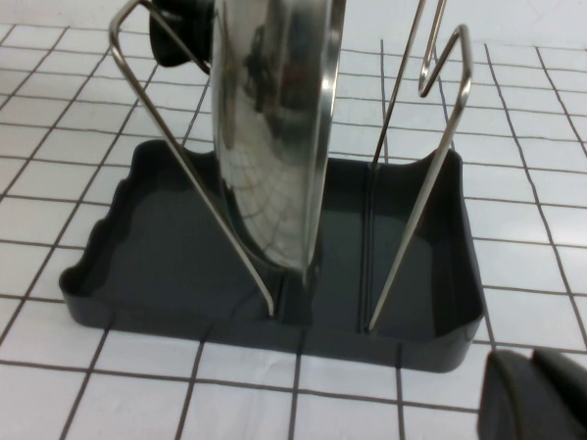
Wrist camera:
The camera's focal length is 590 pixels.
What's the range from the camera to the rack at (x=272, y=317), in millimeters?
314 millimeters

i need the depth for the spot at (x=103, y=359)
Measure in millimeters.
299 millimeters

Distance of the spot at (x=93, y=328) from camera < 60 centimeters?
yes

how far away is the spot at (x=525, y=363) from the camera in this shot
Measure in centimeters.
10.7 centimeters

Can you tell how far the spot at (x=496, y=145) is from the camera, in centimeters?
45.7 centimeters

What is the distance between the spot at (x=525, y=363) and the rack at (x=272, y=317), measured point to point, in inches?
8.5 inches

